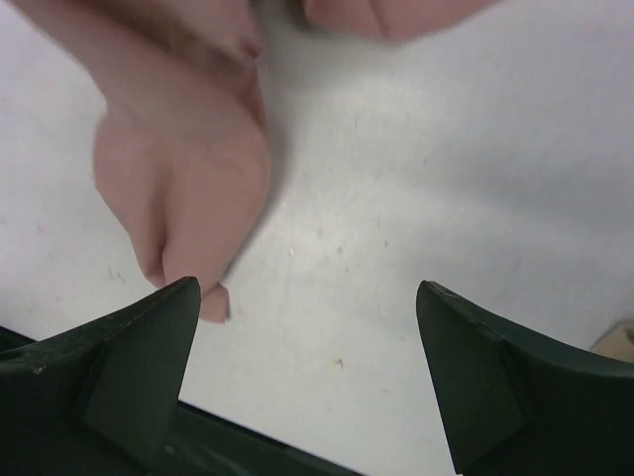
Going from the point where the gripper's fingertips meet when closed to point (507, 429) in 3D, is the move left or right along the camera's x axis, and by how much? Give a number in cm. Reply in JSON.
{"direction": "right", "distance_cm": 4.1}

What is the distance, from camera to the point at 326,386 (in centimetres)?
35.0

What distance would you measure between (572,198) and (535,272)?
5.6 cm

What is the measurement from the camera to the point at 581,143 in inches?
9.87

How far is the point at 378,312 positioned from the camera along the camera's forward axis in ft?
1.043

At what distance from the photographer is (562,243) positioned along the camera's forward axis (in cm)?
26.7

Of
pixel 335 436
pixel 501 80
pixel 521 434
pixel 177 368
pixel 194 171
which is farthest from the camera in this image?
pixel 335 436

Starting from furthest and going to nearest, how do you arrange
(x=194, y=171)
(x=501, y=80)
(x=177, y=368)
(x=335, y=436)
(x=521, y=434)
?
(x=335, y=436) → (x=194, y=171) → (x=501, y=80) → (x=177, y=368) → (x=521, y=434)

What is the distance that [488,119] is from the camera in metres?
0.262

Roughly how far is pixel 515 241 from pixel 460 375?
202 millimetres

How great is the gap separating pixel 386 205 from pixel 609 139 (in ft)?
0.481

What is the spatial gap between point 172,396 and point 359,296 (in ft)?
0.706

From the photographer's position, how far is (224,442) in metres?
0.402

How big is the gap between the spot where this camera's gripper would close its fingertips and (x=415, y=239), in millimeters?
165

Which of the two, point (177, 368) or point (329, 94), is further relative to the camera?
point (329, 94)

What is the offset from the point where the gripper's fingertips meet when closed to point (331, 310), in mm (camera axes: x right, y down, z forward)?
(13, 44, 180)

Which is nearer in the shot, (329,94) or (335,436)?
(329,94)

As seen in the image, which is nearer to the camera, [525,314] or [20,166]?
[525,314]

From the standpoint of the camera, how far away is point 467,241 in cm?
28.5

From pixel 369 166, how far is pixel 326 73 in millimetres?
74

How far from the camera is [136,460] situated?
3.68 inches

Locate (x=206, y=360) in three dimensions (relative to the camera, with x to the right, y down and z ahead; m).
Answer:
(-0.112, 0.123, 0.382)

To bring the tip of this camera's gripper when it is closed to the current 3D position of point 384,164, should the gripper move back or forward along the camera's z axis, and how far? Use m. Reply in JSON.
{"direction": "forward", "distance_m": 0.139}

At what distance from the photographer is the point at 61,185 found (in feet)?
1.244

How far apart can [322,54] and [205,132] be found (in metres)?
0.103

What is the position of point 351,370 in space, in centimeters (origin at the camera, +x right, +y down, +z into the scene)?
(2.7, 11.7, 33.8)

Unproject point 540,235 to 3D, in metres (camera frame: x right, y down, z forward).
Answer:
(0.153, 0.000, 0.270)
